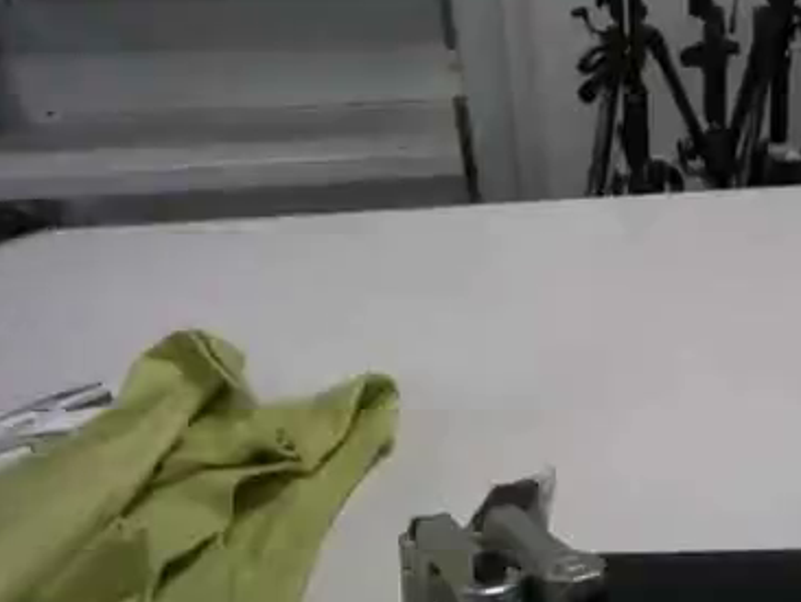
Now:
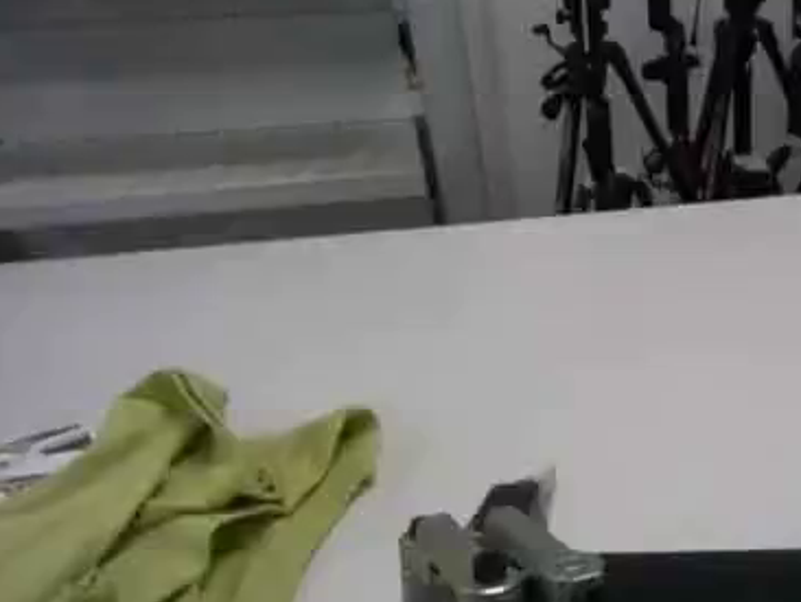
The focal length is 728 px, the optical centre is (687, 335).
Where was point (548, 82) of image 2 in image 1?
[585, 65]
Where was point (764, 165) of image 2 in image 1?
[799, 155]
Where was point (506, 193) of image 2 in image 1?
[540, 176]
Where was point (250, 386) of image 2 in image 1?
[279, 353]
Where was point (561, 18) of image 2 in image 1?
[600, 1]
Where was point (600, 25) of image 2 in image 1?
[640, 9]
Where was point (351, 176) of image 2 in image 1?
[387, 153]
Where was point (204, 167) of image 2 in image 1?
[246, 141]
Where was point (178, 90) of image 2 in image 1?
[223, 66]
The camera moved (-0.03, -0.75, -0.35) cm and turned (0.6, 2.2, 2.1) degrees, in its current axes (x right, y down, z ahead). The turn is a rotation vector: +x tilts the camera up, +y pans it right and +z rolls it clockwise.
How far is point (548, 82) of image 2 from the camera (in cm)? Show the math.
In image 1: (585, 65)
Lens distortion: small
Corrected for the turn = (585, 65) rotated by (-0.6, -2.2, -2.1) degrees = (547, 76)
Shift in y = 76 − 82 = -6 px, too small to triangulate
Estimated depth ≈ 137.0 cm
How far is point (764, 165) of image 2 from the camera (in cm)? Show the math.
In image 1: (799, 155)
Lens distortion: small
Corrected for the turn = (799, 155) rotated by (-0.6, -2.2, -2.1) degrees = (764, 161)
Shift in y = 161 − 165 = -4 px, too small to triangulate
Estimated depth ≈ 139.5 cm
